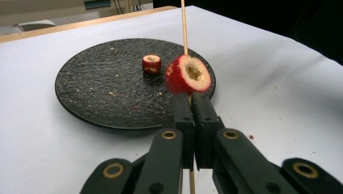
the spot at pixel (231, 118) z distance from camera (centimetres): 22.0
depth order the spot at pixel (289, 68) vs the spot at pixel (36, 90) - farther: spot at pixel (289, 68)
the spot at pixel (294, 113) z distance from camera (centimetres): 23.4
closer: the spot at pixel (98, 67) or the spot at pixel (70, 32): spot at pixel (98, 67)
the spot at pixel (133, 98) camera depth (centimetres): 21.8
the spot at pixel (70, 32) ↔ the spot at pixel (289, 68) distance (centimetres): 44.0
